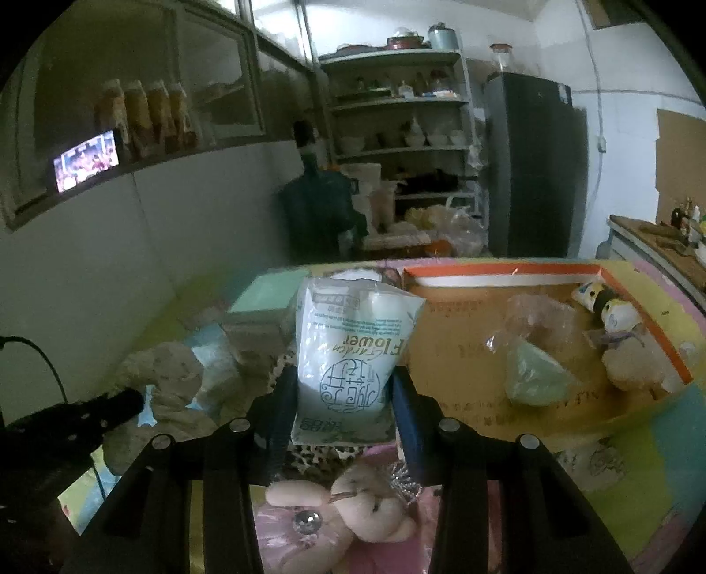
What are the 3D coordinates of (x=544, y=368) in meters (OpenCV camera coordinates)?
(0.133, 0.045, 0.144)

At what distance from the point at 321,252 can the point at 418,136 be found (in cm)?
121.8

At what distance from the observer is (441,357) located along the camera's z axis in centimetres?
22.9

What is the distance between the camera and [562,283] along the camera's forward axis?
0.278 meters

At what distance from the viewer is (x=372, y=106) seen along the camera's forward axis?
149.1cm

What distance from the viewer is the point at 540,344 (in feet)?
0.637

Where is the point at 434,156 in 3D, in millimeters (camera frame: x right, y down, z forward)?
(662, -1096, 1780)

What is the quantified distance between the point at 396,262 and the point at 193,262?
41.7cm

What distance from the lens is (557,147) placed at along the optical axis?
118.0cm

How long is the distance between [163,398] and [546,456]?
0.653 feet

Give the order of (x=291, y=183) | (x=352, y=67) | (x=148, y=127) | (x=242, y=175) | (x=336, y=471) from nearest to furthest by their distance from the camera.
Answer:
(x=336, y=471)
(x=148, y=127)
(x=242, y=175)
(x=291, y=183)
(x=352, y=67)

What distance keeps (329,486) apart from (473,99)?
2.340 m

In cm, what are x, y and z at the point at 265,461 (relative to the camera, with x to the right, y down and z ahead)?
(-2.4, 4.6, 6.6)

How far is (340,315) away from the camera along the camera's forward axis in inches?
4.18

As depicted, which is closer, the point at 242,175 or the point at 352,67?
the point at 242,175

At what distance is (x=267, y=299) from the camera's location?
0.779 feet

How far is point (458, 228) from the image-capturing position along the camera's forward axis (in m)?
0.932

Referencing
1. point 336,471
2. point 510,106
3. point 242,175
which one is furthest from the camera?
point 510,106

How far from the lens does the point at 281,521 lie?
0.361ft

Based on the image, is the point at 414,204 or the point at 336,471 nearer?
the point at 336,471

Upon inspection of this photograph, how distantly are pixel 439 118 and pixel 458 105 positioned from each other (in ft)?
0.641

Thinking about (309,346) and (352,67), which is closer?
(309,346)

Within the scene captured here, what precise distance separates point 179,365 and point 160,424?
0.045m
